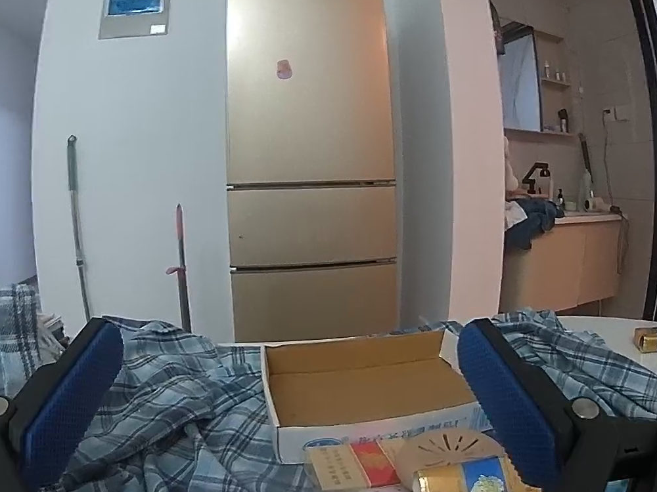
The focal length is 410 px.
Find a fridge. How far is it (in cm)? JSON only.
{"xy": [311, 191], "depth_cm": 121.6}
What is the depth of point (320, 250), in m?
1.226
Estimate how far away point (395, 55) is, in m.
1.782
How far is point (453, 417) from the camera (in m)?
0.293
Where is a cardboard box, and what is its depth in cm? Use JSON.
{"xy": [377, 387], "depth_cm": 41.6}
